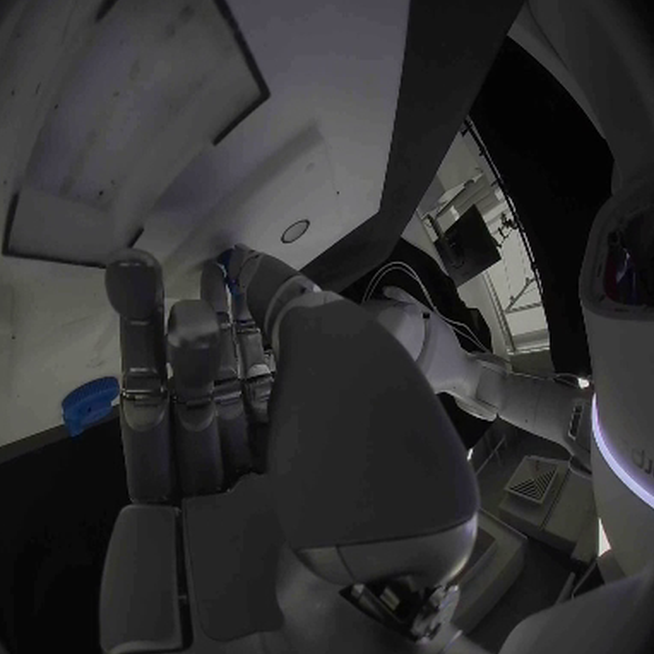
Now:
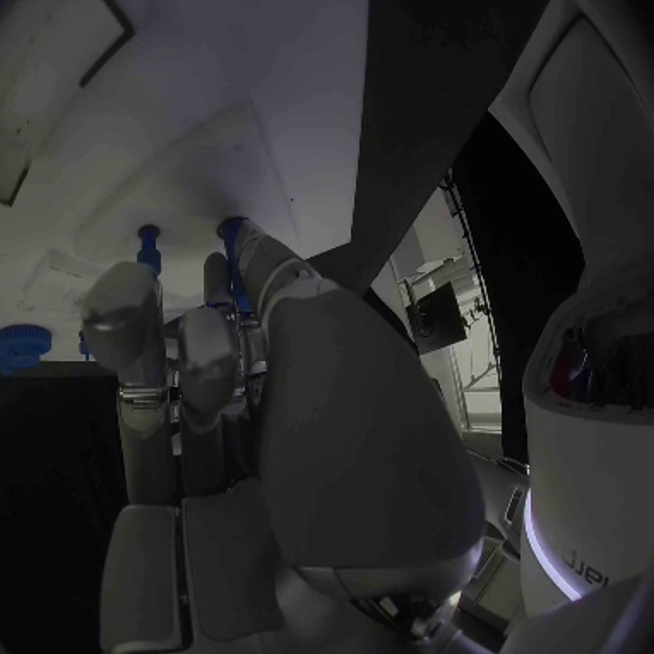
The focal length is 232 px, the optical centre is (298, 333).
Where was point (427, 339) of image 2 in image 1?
[460, 270]
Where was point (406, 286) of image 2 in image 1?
[430, 221]
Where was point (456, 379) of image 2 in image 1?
[495, 303]
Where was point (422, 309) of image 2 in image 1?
[450, 239]
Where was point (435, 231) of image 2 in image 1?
[453, 163]
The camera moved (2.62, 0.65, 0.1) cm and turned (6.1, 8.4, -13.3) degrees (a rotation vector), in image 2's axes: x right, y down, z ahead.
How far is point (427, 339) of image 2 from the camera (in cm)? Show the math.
Same point in image 1: (460, 270)
Lens distortion: too large to triangulate
Depth by eye ≈ 164.3 cm
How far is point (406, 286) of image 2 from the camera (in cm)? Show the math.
Same point in image 1: (430, 221)
Lens distortion: too large to triangulate
Depth by eye ≈ 157.0 cm
